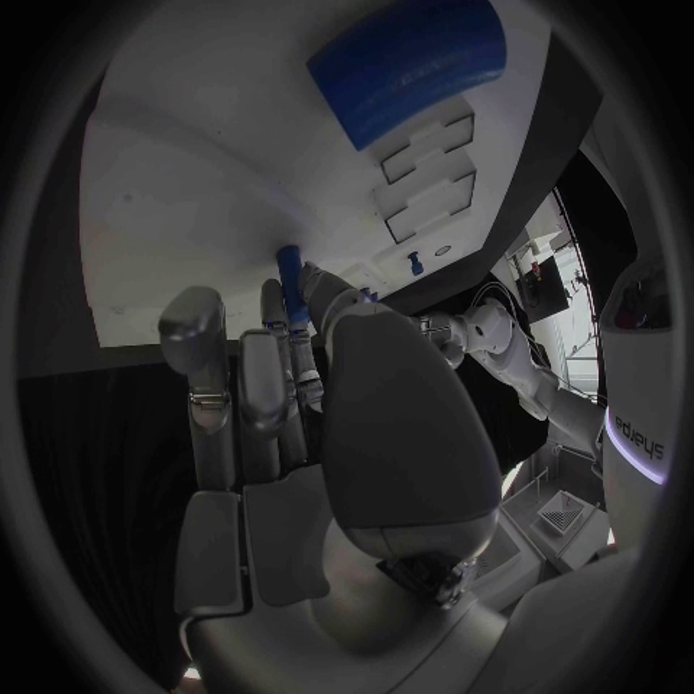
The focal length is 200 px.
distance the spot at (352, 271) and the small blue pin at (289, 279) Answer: 0.103 m
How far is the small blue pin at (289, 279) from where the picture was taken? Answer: 0.120 m
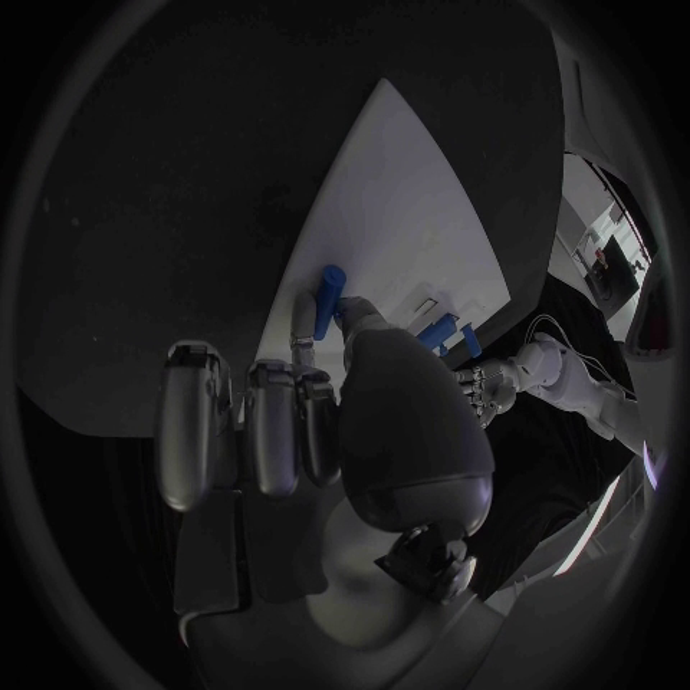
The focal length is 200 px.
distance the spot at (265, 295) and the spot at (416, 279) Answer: 0.120 m
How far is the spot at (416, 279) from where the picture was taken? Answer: 0.153 m
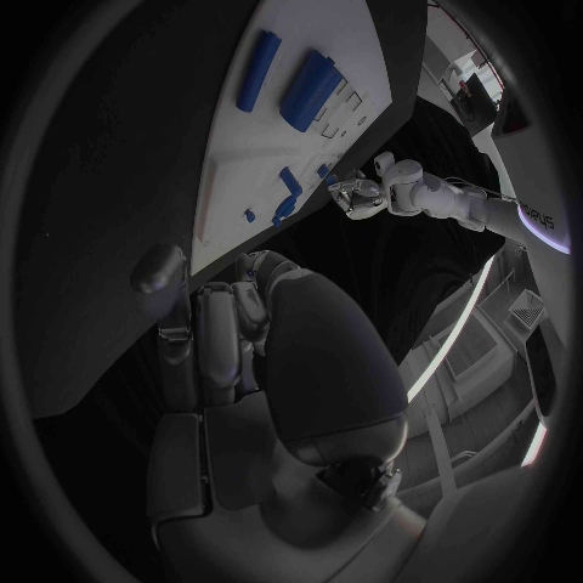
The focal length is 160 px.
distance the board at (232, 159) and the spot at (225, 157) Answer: 0.007 m
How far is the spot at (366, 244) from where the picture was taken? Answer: 0.828 m
